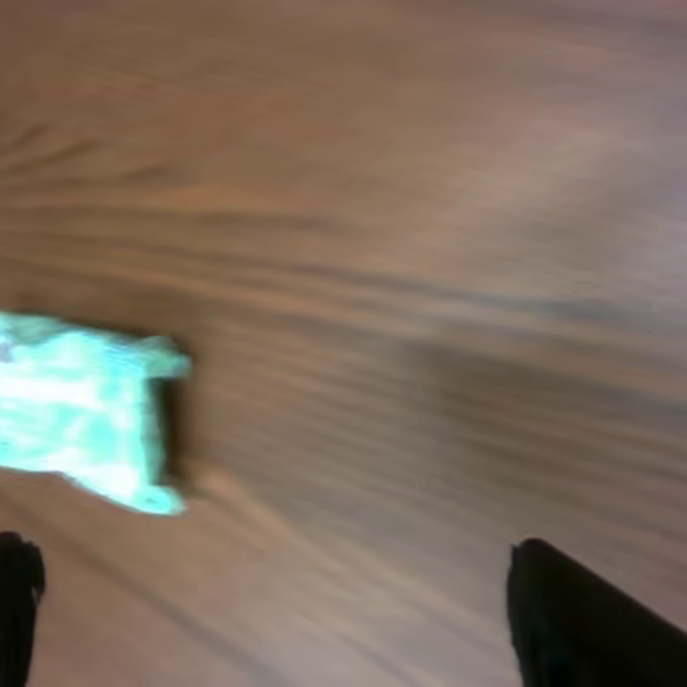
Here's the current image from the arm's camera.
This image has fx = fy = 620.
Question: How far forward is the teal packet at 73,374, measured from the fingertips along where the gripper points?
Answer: 0.169 m

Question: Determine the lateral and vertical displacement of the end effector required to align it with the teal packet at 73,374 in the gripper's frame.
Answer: 0.095 m left and 0.056 m down

